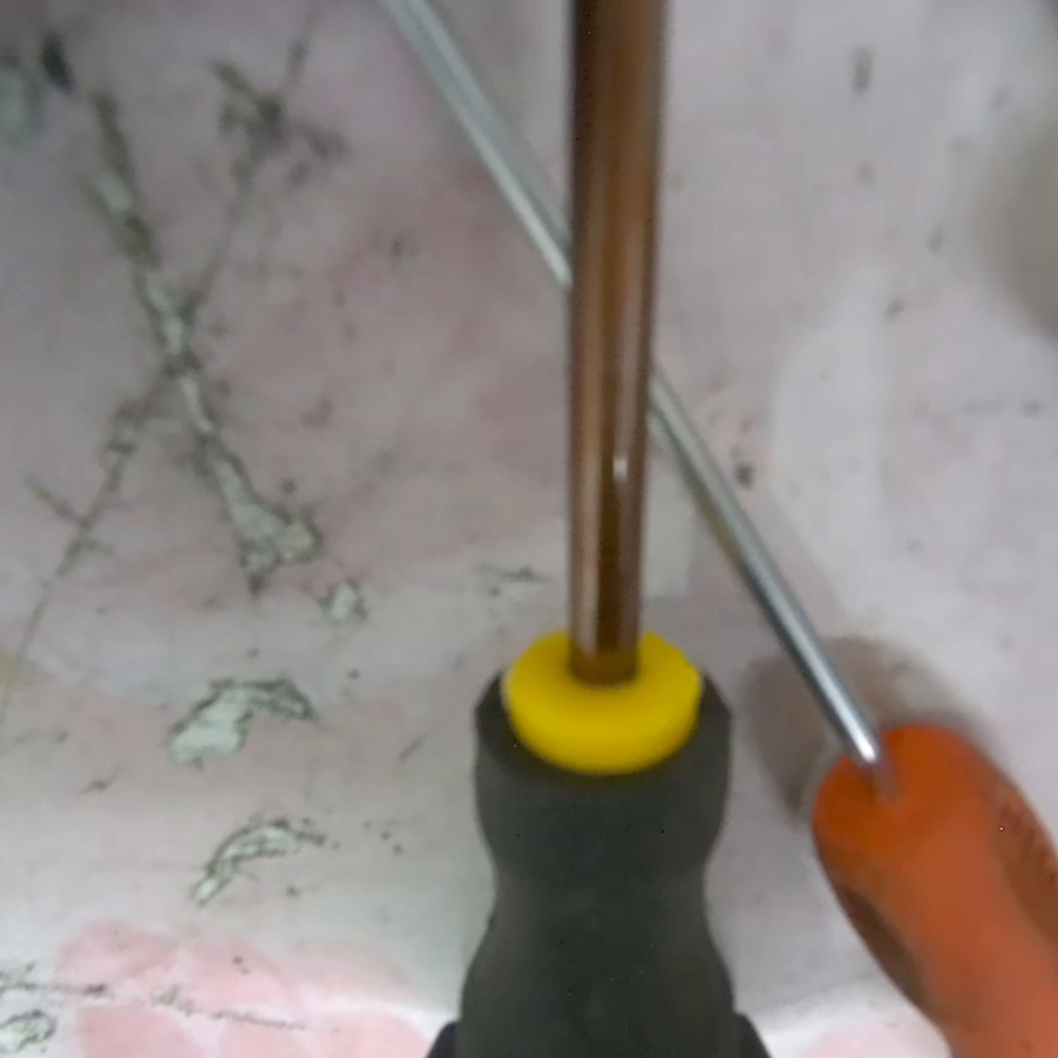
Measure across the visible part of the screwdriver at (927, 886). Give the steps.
Physical span ≈ 1.6 cm
Edges: (865, 929), (1028, 818)
Apparent span = sqrt((1028 - 865)^2 + (929 - 818)^2) = 197 px
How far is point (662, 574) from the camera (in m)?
0.068
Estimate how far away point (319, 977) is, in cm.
10.1
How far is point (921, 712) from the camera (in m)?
0.074
